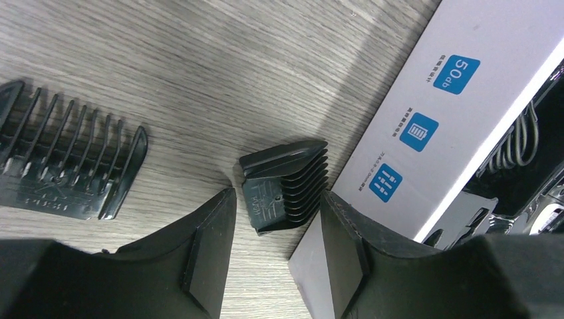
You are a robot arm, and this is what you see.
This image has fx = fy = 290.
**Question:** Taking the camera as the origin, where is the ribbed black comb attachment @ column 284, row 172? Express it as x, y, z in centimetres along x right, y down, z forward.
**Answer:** (0.2, 0.6, 14.5)

